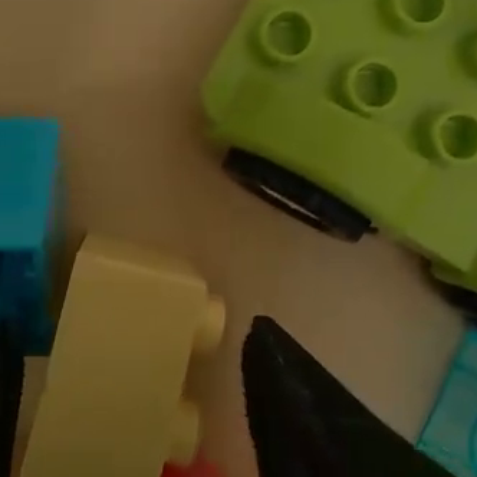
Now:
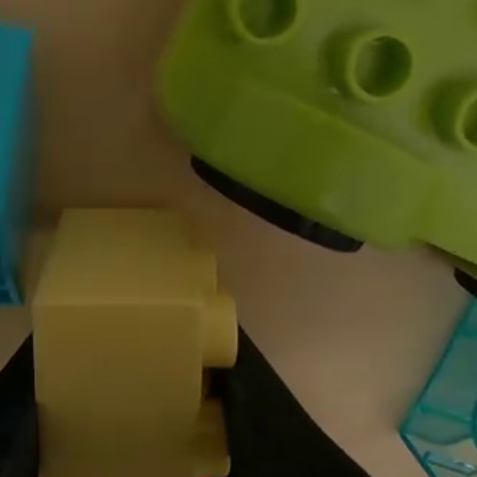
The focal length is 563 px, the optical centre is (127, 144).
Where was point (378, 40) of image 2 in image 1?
[372, 69]
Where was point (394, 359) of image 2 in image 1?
[395, 390]
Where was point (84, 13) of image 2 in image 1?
[142, 52]
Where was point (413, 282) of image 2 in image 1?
[409, 313]
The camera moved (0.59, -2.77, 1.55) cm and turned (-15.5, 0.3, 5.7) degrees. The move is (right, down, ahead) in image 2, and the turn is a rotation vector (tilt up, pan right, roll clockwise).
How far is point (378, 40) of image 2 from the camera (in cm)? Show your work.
Match in image 1: (372, 69)
Lens distortion: small
Without the rotation = (372, 69) rotated by (15.5, -0.3, -5.7) degrees = (372, -122)
Parallax in y = -122 - 40 = -162 px
Pixels from centre = -122 - 144 = -266 px
Depth = (focal length × move down - pixels from centre × move ahead) / parallax = (563 × (-2.77) - (-266) × 1.55) / (-162) = (-1559.51 - (-412.3)) / (-162) = -1147.21 / (-162) = 7.1 cm
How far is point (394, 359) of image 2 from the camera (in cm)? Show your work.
Match in image 1: (395, 390)
Lens distortion: small
Without the rotation = (395, 390) rotated by (15.5, -0.3, -5.7) degrees = (387, 199)
Parallax in y = 199 - 359 = -160 px
Pixels from centre = 199 - 144 = 55 px
Depth = (focal length × move down - pixels from centre × move ahead) / parallax = (563 × (-2.77) - 55 × 1.55) / (-160) = (-1559.51 - 85.25) / (-160) = -1644.76 / (-160) = 10.3 cm
